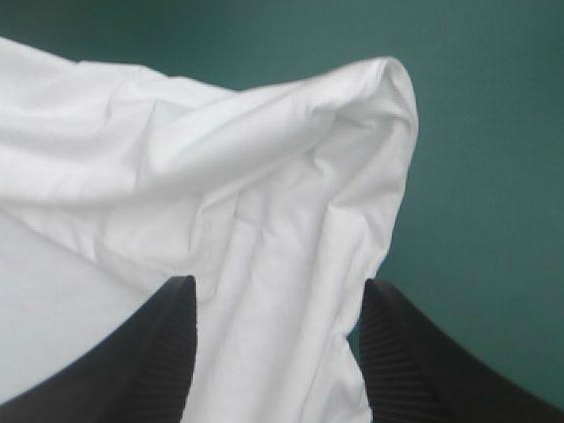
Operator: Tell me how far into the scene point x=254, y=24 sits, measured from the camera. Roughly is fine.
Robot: It's roughly 0.29 m from the lens.
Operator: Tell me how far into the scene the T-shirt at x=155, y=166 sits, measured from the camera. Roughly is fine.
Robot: It's roughly 0.26 m from the lens.
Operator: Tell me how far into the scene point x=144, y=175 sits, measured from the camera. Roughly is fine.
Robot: It's roughly 0.27 m from the lens.
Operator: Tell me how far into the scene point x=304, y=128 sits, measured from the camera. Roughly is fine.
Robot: It's roughly 0.27 m from the lens.
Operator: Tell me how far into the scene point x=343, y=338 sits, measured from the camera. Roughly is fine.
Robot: It's roughly 0.28 m from the lens.
